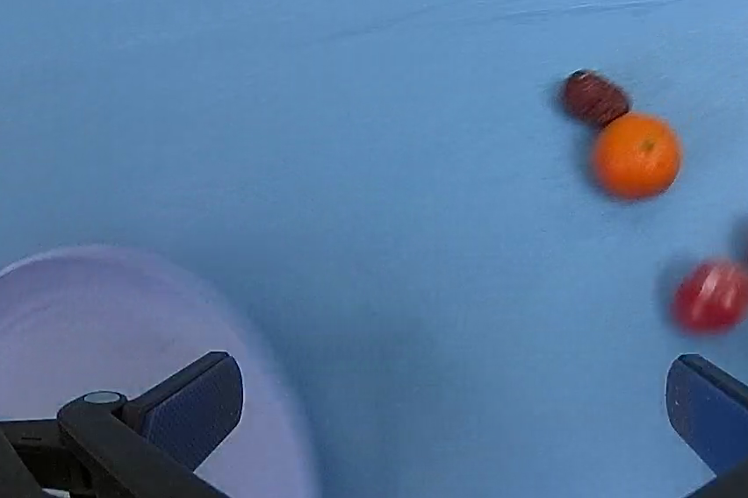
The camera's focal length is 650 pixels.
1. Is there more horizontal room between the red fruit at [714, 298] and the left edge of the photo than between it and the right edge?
yes
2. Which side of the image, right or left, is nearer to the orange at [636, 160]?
right
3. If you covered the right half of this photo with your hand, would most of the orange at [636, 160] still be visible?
no
